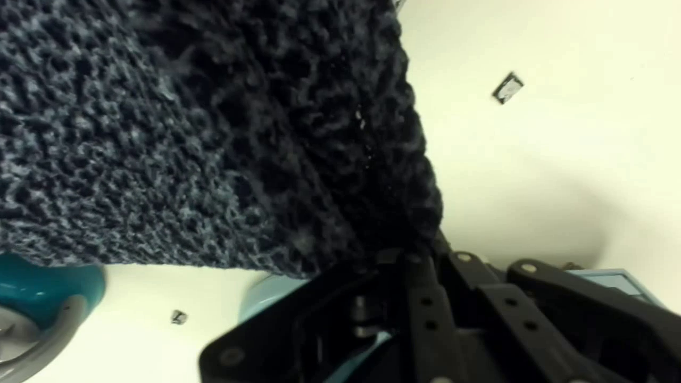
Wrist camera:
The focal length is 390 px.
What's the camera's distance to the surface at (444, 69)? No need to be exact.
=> About 33 centimetres.
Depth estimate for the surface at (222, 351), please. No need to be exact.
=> Roughly 9 centimetres.
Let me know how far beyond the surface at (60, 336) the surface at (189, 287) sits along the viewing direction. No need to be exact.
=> Close to 9 centimetres.
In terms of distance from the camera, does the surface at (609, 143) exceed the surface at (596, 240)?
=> no
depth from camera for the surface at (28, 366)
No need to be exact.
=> Estimated at 32 centimetres.
